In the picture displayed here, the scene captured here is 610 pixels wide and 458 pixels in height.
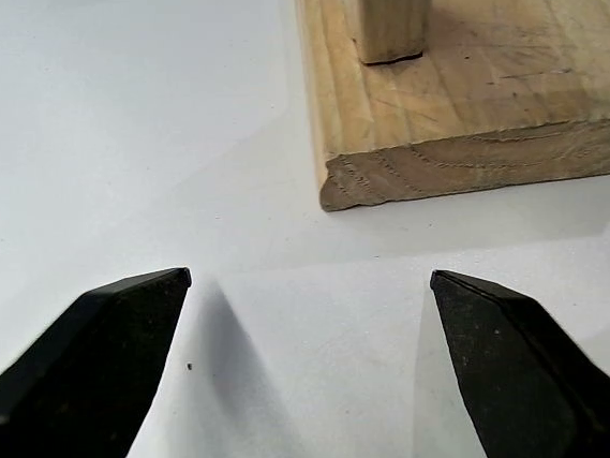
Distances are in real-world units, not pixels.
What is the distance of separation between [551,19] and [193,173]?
0.141m

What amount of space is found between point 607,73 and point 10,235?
215 millimetres

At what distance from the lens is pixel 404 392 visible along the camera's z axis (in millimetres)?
91

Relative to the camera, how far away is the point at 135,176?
135 mm

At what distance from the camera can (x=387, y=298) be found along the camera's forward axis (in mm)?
104

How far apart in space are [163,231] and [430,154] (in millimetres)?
96

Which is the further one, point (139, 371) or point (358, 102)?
point (358, 102)

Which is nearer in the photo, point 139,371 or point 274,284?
point 139,371

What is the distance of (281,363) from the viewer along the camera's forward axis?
9.8 centimetres

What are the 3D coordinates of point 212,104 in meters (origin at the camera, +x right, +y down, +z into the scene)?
(-0.040, -0.054, 0.148)

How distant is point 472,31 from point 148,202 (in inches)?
5.17

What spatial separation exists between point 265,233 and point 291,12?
0.120 m

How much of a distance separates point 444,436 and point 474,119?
91 millimetres

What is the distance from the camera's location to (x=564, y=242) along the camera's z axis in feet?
0.346

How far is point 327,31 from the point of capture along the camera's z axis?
122mm

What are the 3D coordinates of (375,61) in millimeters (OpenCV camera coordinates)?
(23, -55, 111)

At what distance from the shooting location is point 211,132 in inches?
5.57

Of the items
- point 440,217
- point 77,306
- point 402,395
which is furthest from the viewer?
point 440,217

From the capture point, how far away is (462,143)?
0.317ft

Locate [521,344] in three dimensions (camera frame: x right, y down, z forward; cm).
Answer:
(3.9, 2.1, 5.6)

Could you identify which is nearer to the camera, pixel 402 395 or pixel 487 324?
pixel 487 324

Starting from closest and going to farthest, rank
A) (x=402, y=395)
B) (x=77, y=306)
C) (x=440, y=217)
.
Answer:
1. (x=77, y=306)
2. (x=402, y=395)
3. (x=440, y=217)

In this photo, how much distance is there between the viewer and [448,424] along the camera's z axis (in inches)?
3.39
